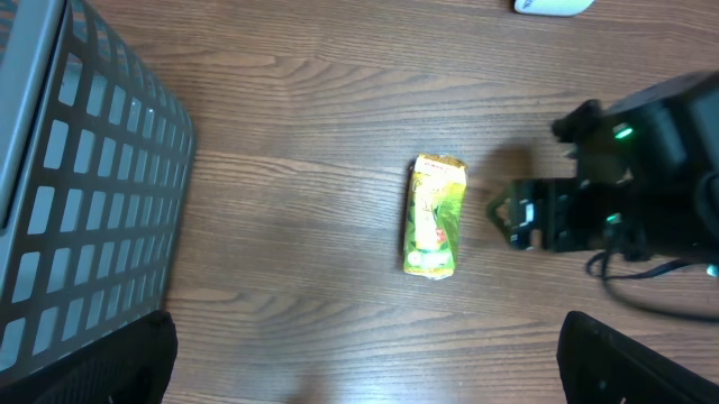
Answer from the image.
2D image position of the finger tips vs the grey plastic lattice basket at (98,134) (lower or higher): Lower.
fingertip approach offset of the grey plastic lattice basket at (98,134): 0.15 meters.
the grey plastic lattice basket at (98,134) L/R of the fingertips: Left.
